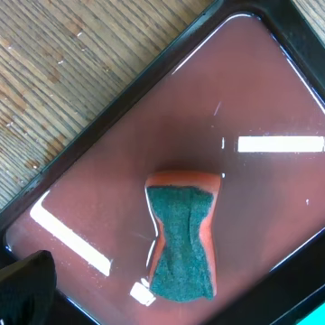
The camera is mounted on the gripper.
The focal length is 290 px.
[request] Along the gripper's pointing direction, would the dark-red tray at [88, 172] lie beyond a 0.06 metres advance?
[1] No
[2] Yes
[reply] [2] Yes
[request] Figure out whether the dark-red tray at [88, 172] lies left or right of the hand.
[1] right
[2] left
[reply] [2] left
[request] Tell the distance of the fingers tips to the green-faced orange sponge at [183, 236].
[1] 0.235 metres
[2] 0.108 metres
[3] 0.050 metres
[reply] [2] 0.108 metres
